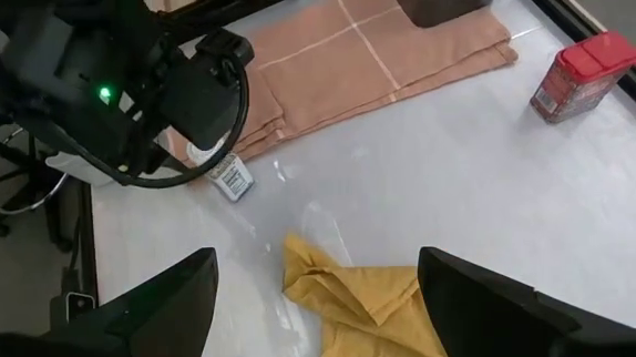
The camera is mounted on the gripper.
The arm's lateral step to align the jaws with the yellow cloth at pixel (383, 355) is eighty-nine millimetres right.
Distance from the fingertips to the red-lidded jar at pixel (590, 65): four hundred thirty-one millimetres.
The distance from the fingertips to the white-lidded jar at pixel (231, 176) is three hundred seventy-two millimetres.
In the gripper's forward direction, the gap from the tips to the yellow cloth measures two hundred millimetres.
